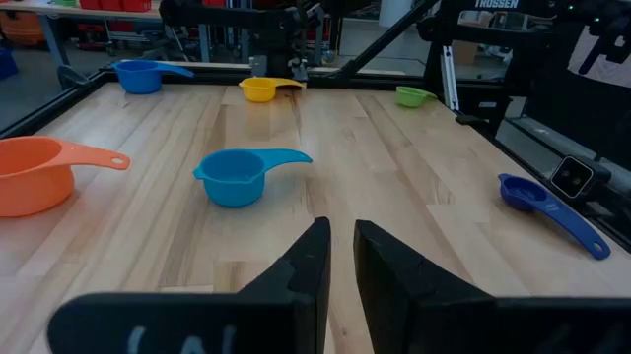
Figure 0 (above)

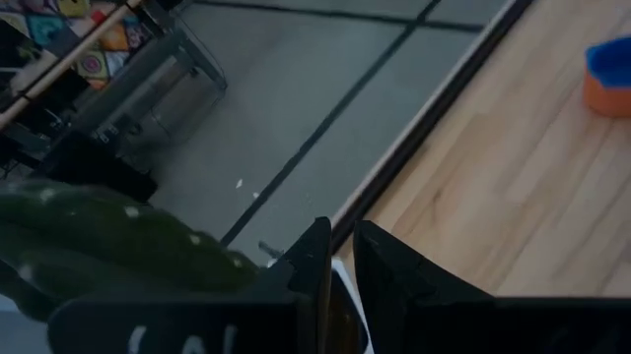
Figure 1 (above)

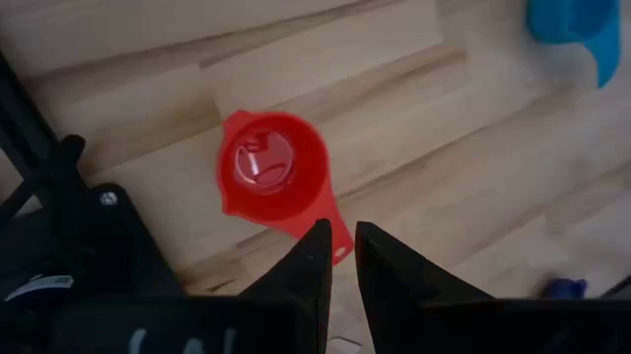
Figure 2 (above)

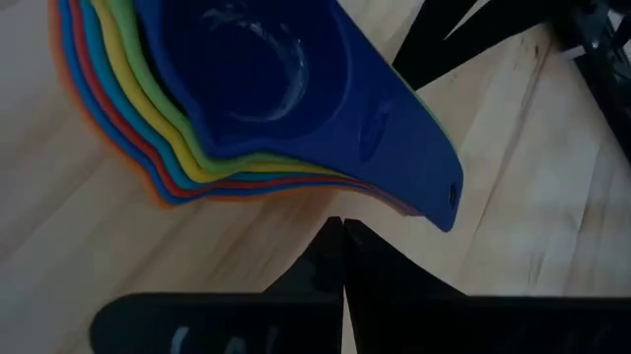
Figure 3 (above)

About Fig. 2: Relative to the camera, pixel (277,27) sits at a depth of 23.1cm.
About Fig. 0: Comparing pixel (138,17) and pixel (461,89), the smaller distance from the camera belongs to pixel (461,89).
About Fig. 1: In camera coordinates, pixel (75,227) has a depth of 13.0cm.
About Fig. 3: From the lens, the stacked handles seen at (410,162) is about 10.4cm away.
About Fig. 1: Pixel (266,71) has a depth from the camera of 245.4cm.
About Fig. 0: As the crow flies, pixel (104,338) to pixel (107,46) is 492.7cm.
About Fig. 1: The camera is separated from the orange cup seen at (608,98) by 35.7cm.
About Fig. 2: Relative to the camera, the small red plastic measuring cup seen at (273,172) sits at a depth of 24.6cm.
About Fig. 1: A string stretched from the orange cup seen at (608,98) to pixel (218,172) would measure 190.3cm.
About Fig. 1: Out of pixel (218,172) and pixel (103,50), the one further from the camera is pixel (103,50).
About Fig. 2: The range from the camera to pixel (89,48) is 19.6cm.
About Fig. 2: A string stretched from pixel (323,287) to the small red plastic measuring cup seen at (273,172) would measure 18.2cm.
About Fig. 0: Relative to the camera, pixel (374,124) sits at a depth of 58.3cm.
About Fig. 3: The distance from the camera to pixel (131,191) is 12.3cm.
